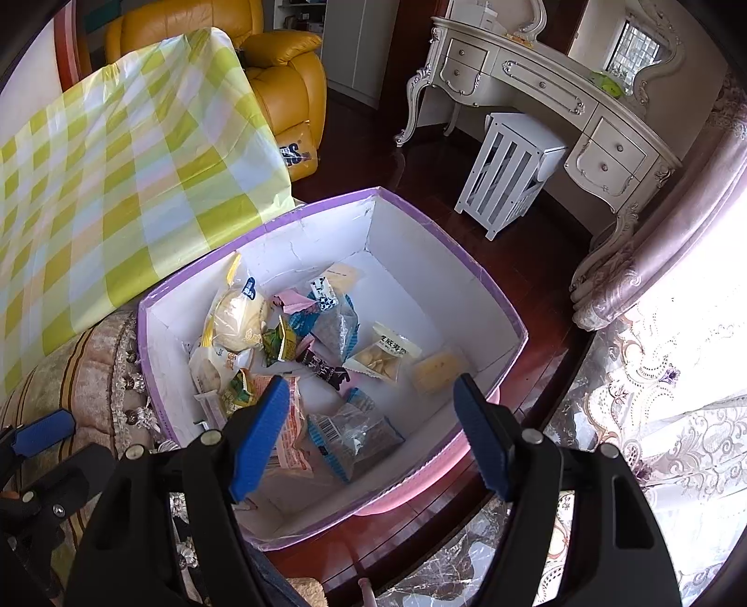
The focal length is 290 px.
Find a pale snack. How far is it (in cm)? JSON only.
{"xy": [379, 361], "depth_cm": 31.1}
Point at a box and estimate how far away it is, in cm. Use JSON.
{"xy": [421, 285], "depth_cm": 35.7}
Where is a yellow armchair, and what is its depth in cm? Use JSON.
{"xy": [284, 70], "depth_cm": 76.2}
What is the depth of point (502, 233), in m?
1.182
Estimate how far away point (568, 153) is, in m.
0.829
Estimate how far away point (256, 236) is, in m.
0.268
